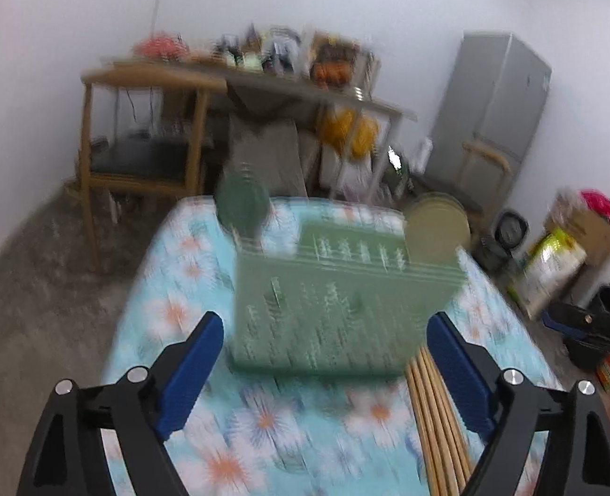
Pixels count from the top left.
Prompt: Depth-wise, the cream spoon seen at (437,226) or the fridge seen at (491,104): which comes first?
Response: The cream spoon

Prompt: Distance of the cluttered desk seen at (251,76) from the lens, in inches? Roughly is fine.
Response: About 33 inches

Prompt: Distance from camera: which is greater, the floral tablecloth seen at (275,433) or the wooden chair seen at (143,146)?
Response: The wooden chair

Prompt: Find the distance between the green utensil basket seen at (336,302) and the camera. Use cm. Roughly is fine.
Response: About 21 centimeters

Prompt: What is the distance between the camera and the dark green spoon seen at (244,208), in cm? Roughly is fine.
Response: About 20 centimeters

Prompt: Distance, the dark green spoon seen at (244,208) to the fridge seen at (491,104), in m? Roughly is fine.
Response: About 2.12 meters

